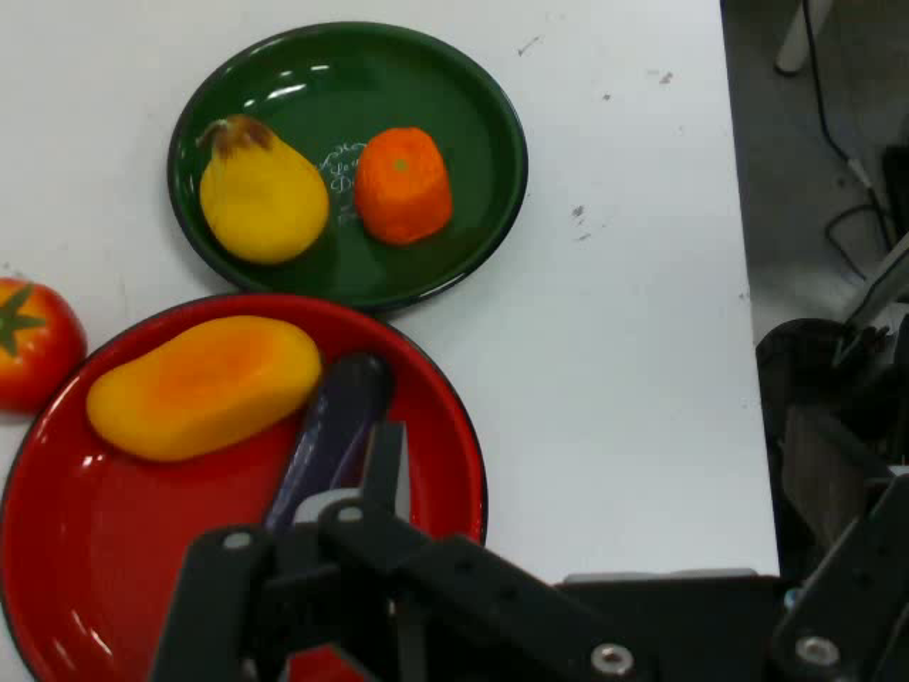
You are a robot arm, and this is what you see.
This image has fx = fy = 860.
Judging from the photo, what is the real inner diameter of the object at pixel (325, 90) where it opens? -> roughly 0.213 m
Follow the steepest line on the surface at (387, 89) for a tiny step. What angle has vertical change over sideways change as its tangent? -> roughly 16°
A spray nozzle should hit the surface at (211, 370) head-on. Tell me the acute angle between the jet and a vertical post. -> roughly 3°
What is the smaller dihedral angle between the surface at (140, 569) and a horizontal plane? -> roughly 2°
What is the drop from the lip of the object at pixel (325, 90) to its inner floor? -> roughly 0.031 m
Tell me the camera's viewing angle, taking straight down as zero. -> roughly 26°
